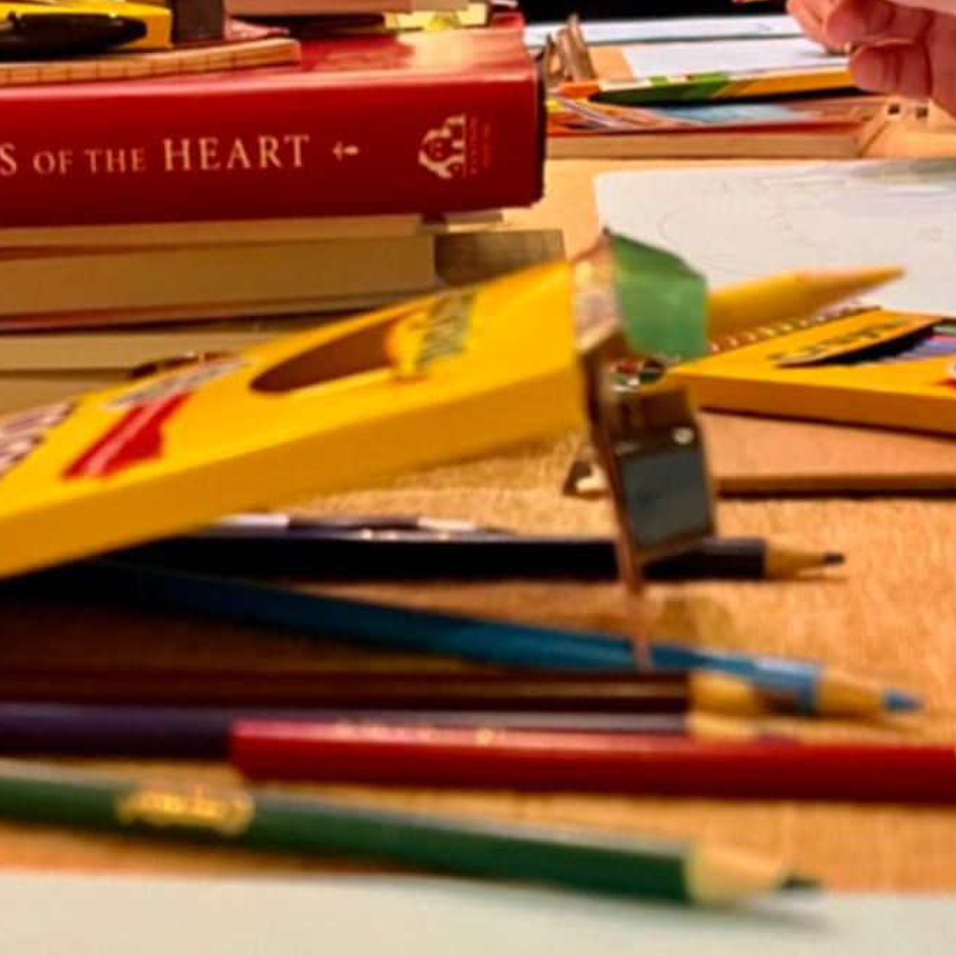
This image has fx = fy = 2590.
Q1. Quick one: depth of the blue colored pencil seen at (482, 635)?
A1. 392 millimeters

Q2. How much distance lies between the yellow crayola colored pencil box seen at (60, 485) and the red hardcover book seen at (29, 159), point to point?
A2. 138 millimeters

Q3. I'd like the distance from the camera to the yellow crayola colored pencil box seen at (60, 485).
A3. 378 millimeters

Q4. depth from camera for the red hardcover book seen at (29, 159)
A4. 500 millimeters

Q5. Depth check: is the spot at pixel (462, 130) in front of the colored pencil seen at (166, 806) from the camera's point of view? (yes/no)
A5. no

Q6. Estimate the camera's range to the spot at pixel (696, 619).
A6. 402 millimeters

Q7. Give me the depth of the spot at pixel (402, 416).
A7. 359 millimeters

